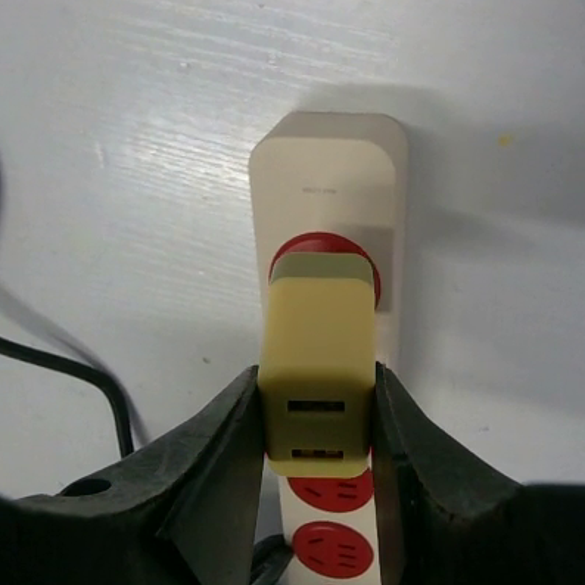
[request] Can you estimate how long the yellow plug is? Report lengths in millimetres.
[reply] around 57 millimeters
